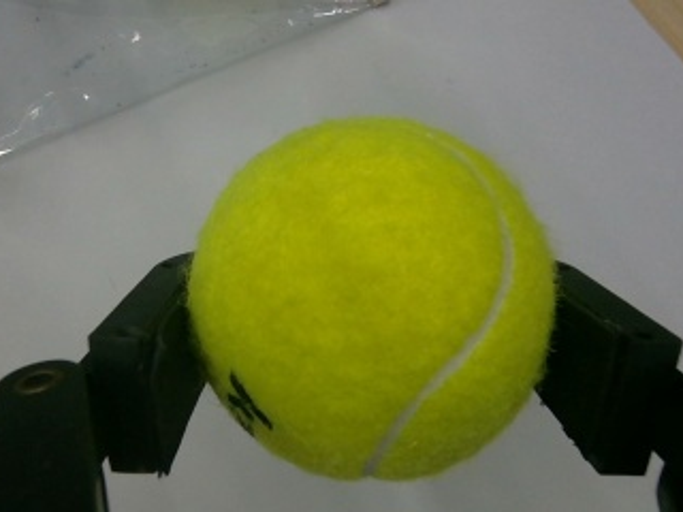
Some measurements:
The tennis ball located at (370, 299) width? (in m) 0.058 metres.
